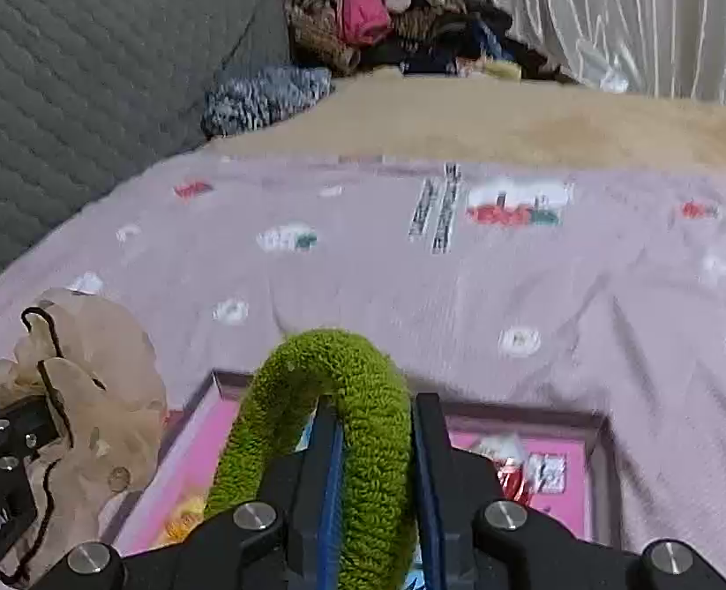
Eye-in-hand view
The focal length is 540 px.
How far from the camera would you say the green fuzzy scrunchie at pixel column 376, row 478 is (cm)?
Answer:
The green fuzzy scrunchie at pixel column 376, row 478 sits about 10.0 cm away.
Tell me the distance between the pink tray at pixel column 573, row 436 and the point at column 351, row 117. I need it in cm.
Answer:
They're about 96.2 cm apart.
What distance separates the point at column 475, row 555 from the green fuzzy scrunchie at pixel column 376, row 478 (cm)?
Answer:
Roughly 3.2 cm.
